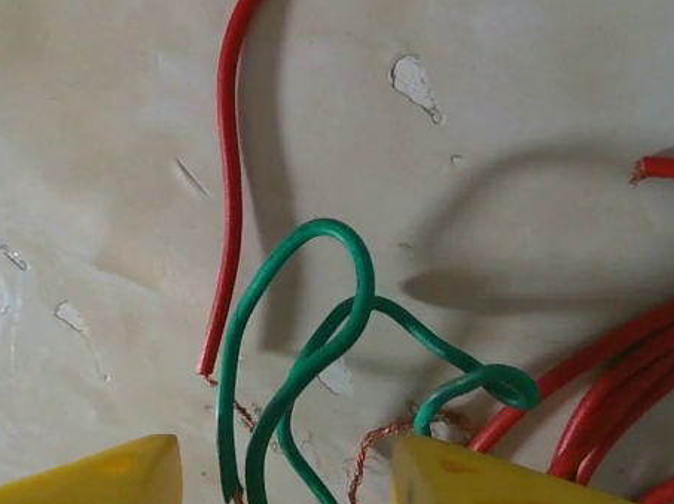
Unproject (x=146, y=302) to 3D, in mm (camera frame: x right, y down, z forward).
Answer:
(-38, 10, 112)

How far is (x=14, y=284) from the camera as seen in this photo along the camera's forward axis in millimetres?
115

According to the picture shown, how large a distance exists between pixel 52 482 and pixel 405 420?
0.209ft

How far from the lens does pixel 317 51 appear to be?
9.8 centimetres

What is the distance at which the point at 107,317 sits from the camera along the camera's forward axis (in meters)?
0.114

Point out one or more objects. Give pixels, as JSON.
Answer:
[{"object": "green cable", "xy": [313, 353]}]

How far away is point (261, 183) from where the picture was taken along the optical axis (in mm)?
104

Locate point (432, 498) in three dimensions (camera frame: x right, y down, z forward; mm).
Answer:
(11, 30, 73)

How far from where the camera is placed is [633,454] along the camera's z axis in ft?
0.353

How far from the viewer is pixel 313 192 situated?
103 millimetres

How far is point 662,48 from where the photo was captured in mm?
92

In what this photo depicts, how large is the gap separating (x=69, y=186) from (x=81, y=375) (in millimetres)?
40

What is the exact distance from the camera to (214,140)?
0.103 metres

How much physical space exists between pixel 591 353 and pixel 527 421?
17mm

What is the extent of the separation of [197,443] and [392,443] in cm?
4.0
